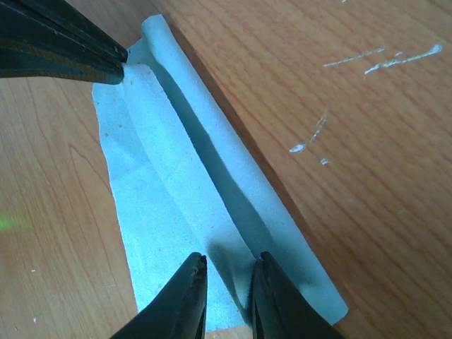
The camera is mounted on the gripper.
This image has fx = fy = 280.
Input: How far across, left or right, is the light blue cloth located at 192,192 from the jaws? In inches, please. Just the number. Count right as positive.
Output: -0.5
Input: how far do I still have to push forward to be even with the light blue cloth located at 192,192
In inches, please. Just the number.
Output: 0.6
